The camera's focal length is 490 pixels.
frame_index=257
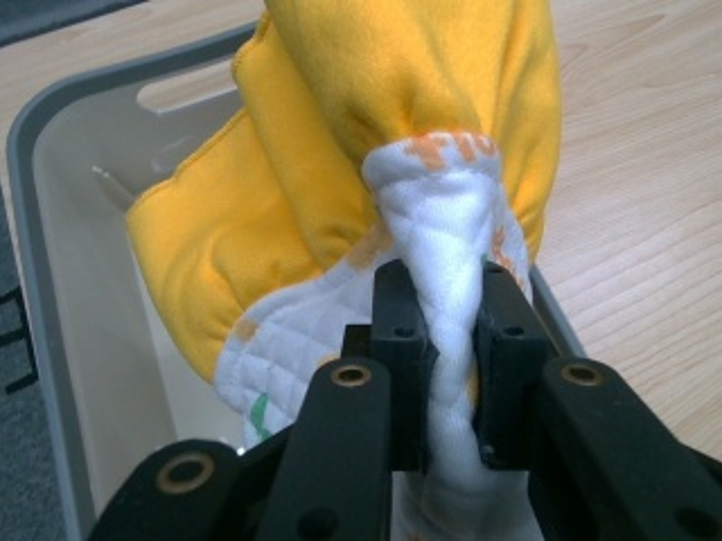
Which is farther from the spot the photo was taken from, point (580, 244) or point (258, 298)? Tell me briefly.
Point (580, 244) is deeper.
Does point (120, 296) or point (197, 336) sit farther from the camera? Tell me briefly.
The more distant is point (120, 296).
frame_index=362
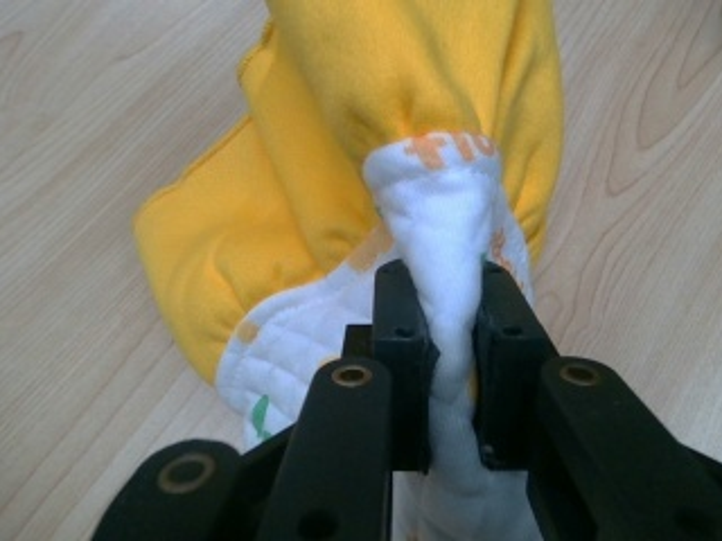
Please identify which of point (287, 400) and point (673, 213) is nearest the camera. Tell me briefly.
I'd say point (287, 400).
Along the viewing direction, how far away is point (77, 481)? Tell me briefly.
About 18.9 centimeters from the camera.
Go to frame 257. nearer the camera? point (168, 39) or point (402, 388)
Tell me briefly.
It looks like point (402, 388) is nearer.
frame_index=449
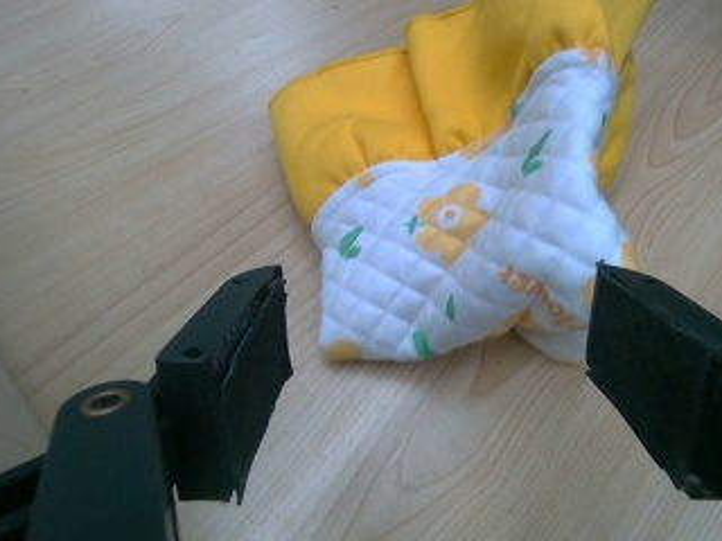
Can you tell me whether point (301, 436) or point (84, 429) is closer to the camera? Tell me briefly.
Point (84, 429) is nearer the lens.
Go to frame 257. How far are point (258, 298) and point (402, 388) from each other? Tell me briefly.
About 7.7 centimeters, straight-line.
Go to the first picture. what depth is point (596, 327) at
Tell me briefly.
Maybe 27.5 centimeters.
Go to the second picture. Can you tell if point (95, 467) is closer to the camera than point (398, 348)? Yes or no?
no
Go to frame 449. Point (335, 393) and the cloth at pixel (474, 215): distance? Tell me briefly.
That's roughly 8.3 centimeters.
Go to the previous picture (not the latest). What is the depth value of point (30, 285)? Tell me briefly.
Depth: 21.0 centimeters.
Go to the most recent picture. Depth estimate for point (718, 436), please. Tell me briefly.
Its depth is about 6.8 centimeters.
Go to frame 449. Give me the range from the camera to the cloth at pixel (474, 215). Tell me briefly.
It's roughly 16.6 centimeters from the lens.
